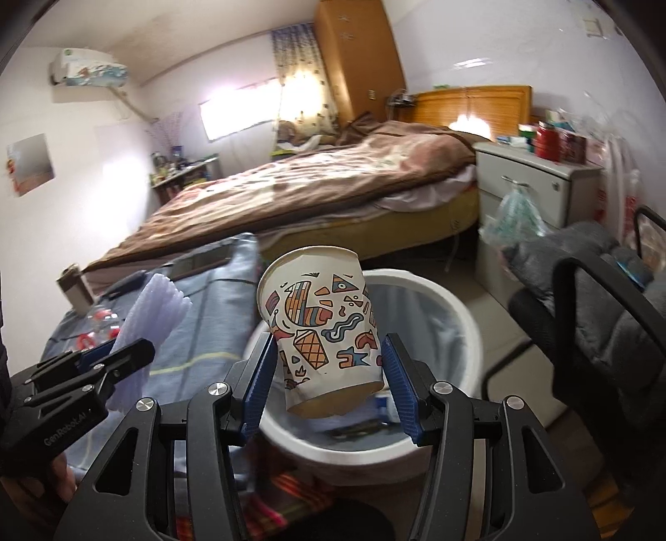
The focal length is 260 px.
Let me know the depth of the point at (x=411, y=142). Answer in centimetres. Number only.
107.1

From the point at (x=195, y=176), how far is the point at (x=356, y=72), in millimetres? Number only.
1907

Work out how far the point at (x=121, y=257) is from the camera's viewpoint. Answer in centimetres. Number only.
75.8

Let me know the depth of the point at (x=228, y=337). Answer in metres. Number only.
0.290

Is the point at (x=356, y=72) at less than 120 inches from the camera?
yes

